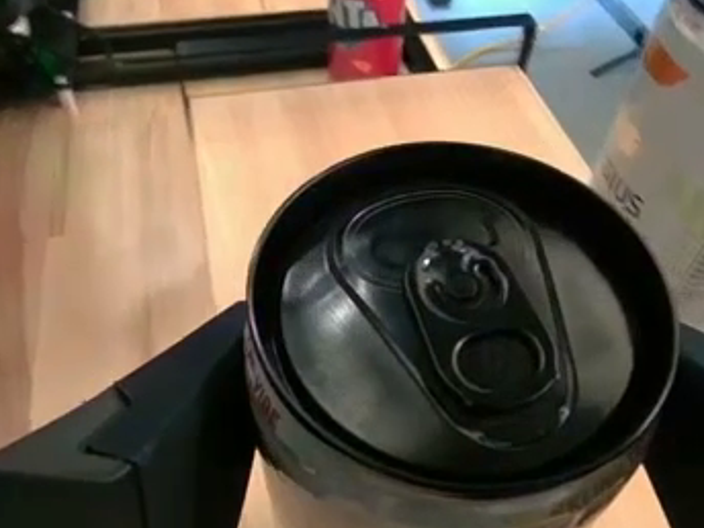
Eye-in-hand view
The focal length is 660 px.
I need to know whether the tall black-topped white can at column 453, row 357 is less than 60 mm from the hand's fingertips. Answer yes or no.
yes
